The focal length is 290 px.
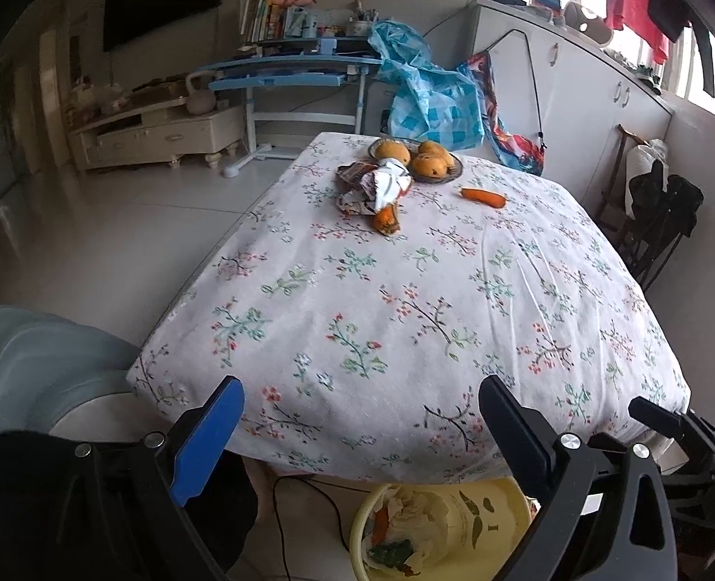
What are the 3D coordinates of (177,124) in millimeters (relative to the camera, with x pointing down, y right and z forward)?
(-856, -923, 1123)

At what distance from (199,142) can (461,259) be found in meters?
1.48

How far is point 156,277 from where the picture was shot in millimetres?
778

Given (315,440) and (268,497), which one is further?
(268,497)

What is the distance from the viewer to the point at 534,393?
0.538ft

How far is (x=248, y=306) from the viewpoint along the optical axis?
19.4 centimetres

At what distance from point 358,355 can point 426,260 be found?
0.383 ft

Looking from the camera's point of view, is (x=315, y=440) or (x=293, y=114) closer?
(x=315, y=440)

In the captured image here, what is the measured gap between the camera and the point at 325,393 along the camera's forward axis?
0.517 ft

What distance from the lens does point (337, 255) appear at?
246 millimetres

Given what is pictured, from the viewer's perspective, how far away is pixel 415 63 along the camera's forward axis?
91.3 centimetres

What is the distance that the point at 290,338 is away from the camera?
0.18 metres

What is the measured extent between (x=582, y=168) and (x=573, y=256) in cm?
125.5

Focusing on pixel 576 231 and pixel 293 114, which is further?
pixel 293 114

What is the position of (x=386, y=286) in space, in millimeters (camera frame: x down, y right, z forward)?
(-3, 22, 225)

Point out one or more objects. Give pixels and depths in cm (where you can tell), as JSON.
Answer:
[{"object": "crumpled snack wrapper", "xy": [377, 186], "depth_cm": 24.9}, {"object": "grey-blue stool", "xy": [32, 358]}, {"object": "carrot", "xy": [483, 198], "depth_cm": 35.1}, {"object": "cable", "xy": [279, 512]}, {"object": "floral-clothed table", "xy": [409, 291], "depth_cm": 22.4}, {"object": "yellow bin", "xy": [456, 544]}]

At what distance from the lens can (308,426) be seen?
0.528 ft

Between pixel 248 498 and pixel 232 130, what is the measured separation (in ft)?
5.12
